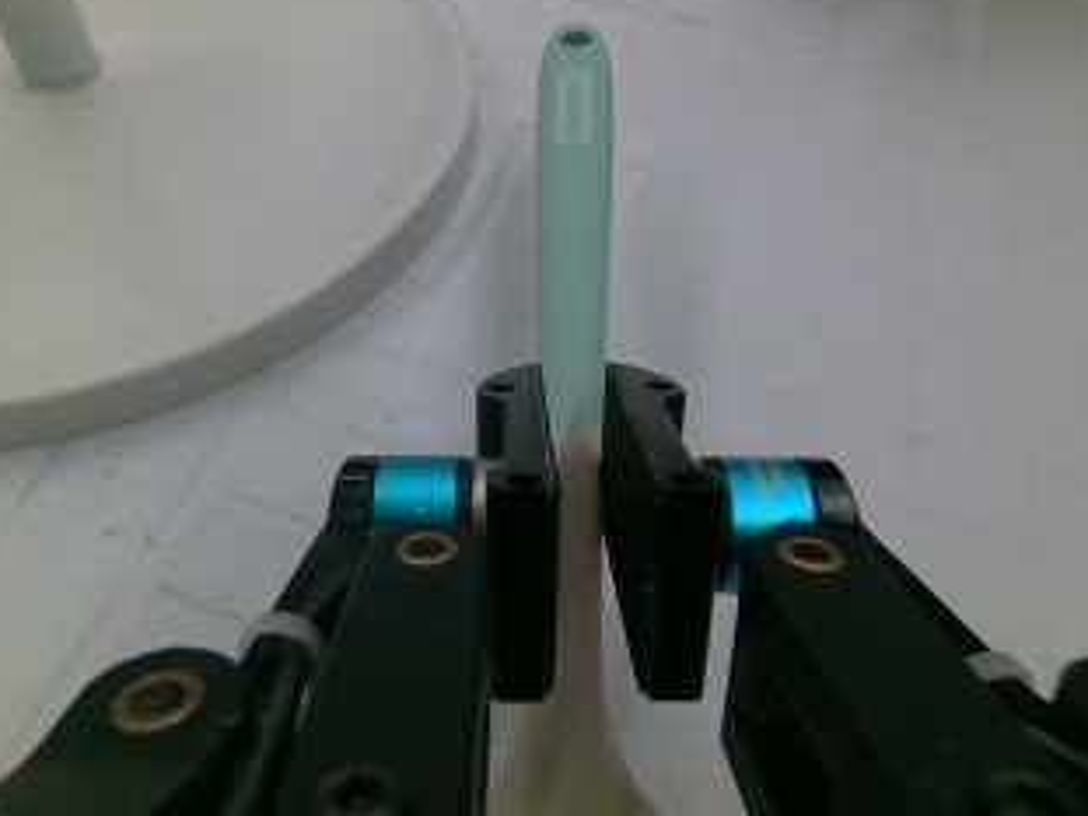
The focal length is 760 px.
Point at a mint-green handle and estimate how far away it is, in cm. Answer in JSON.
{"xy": [564, 260], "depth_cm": 11.4}
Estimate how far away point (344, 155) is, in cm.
17.6
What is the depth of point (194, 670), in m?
0.057
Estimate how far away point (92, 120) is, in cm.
17.8
